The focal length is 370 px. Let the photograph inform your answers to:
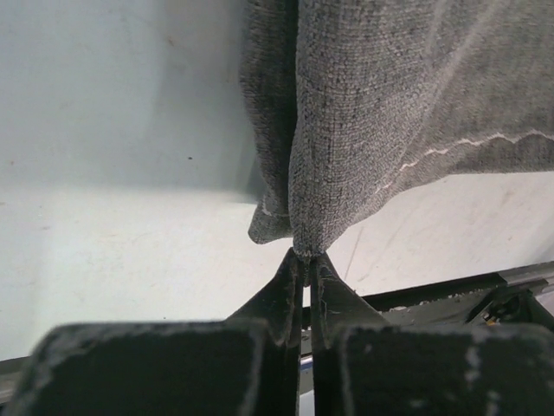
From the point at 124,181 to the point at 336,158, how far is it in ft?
0.228

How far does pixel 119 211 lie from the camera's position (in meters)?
0.134

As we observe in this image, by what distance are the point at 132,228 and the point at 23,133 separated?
0.048 metres

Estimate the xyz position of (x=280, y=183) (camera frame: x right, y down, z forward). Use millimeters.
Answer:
(2, -9, 137)

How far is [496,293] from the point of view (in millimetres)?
460

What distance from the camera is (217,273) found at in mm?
182

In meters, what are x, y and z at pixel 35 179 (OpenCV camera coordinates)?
(-0.070, -0.008, 0.114)

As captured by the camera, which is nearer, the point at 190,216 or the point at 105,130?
the point at 105,130

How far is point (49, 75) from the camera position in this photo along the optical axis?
0.320 ft

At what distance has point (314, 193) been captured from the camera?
124mm

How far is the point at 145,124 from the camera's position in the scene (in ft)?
0.382

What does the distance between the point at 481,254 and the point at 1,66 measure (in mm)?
370

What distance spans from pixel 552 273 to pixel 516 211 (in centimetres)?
37.9

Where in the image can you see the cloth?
(429, 95)

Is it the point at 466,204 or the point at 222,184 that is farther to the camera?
the point at 466,204

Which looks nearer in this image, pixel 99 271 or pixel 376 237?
pixel 99 271

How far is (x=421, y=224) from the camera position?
0.242m

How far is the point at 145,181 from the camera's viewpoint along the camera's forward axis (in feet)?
0.427
